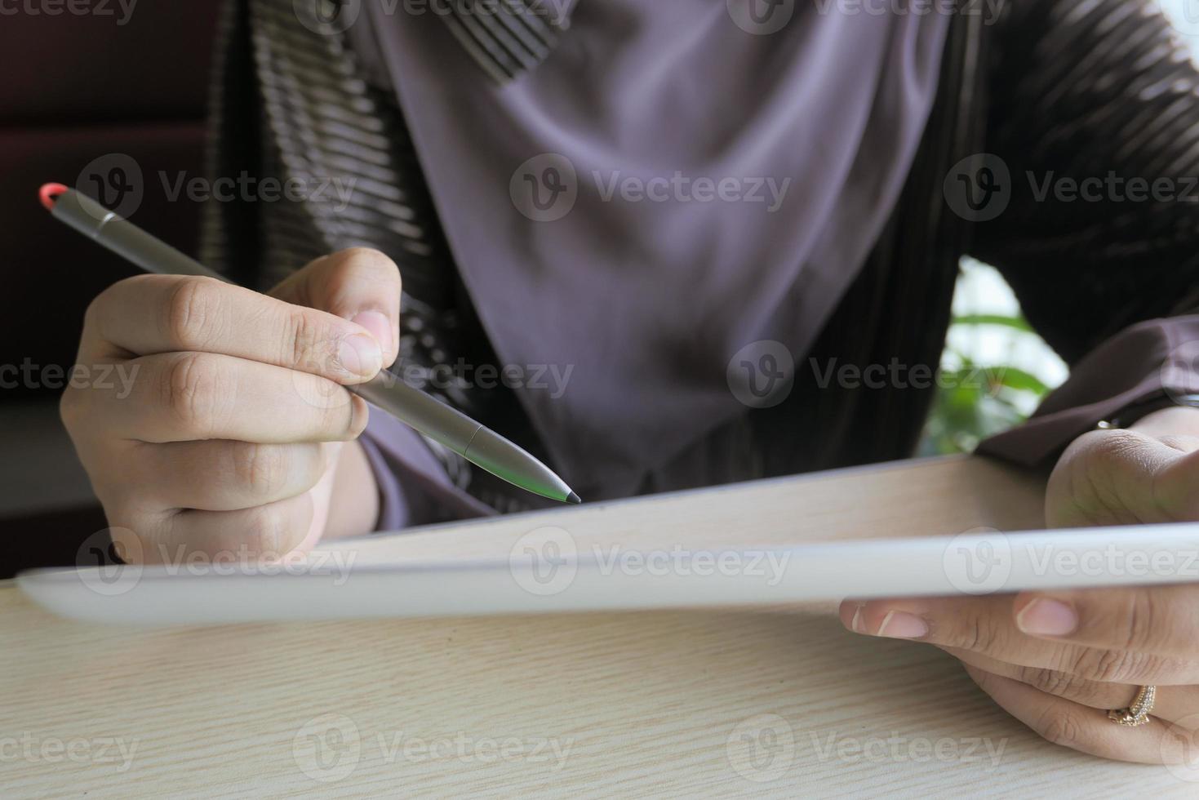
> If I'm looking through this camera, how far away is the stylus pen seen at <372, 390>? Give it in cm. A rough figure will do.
About 26 centimeters from the camera.
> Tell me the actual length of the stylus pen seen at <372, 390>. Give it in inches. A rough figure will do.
5 inches.
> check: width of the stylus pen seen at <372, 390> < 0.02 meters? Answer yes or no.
yes
